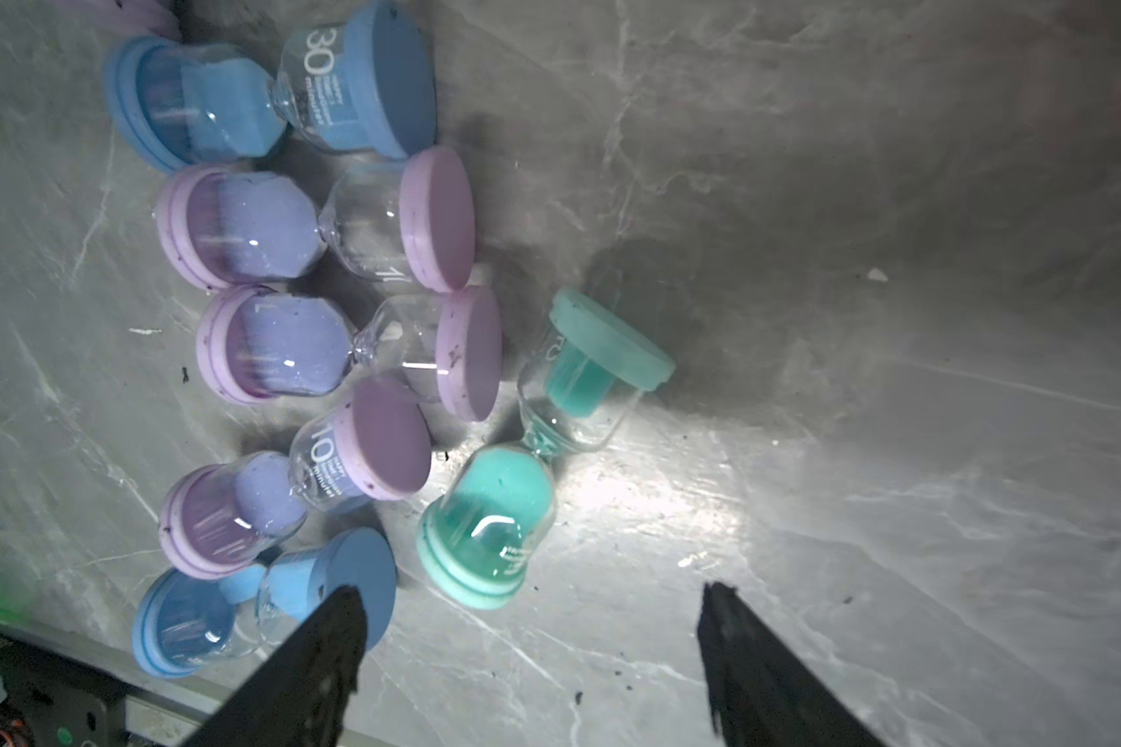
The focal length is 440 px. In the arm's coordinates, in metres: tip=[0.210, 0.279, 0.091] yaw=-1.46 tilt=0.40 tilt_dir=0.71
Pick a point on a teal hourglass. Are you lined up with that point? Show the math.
Teal hourglass: pixel (541, 446)
Going straight down, the gripper lands at: (573, 468)
Offset right in the image ≈ -0.008 m
Offset up in the image ≈ 0.015 m
Image right, in the arm's axes = (cos(yaw), sin(yaw)) = (cos(-1.46), sin(-1.46)) = (0.111, -0.994)
Image up, in the arm's axes = (-sin(yaw), cos(yaw)) = (0.994, 0.111)
Move = offset right × image right + offset up × image up = -0.008 × (0.111, -0.994) + 0.015 × (0.994, 0.111) = (0.014, 0.010) m
Target = tip + move = (0.210, 0.279) + (0.014, 0.010) = (0.224, 0.289) m
Distance to move = √(0.014² + 0.010²) = 0.017 m
Lined up (within 0.02 m)? 0.017 < 0.02, so yes
